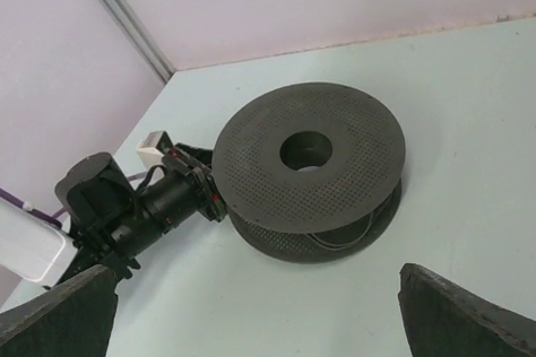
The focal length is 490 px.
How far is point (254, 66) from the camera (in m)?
0.871
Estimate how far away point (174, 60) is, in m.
1.029
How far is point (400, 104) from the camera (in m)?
0.623
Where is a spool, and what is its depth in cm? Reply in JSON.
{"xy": [309, 149], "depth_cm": 54.3}
